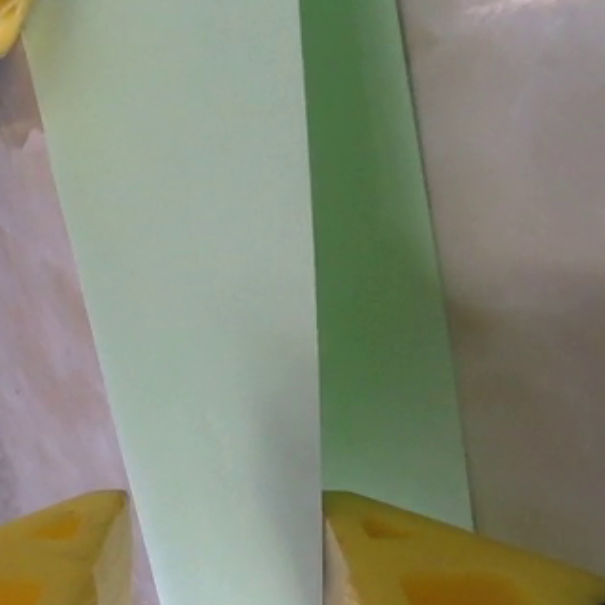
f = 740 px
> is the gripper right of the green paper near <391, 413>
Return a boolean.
False
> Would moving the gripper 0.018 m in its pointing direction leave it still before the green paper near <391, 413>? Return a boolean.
False
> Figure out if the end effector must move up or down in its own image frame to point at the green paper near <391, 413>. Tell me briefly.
Looks like up.
